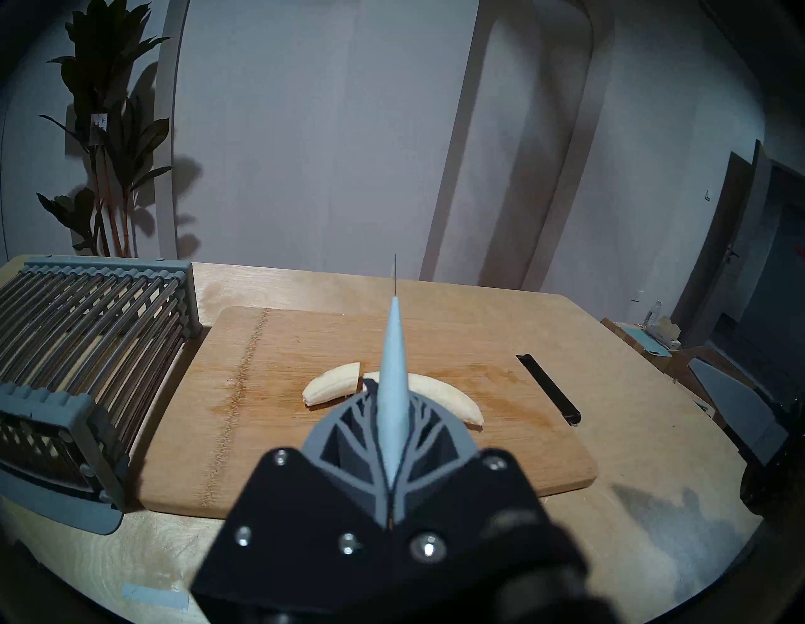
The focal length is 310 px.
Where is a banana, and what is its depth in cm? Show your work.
Position in the image: (339, 382)
Edge pixels: (302, 392), (360, 376)
Apparent span = sqrt((360 - 302)^2 + (392 - 376)^2) = 60 px
Physical span ≈ 5.2 cm
Distance = focal length * physical span / apparent span = 310 * 5.2 / 60 = 26.9 cm
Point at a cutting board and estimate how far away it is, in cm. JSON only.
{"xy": [236, 408], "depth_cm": 24.5}
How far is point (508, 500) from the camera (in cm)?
6.0
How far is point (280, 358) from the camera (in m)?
0.31
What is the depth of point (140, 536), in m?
0.15
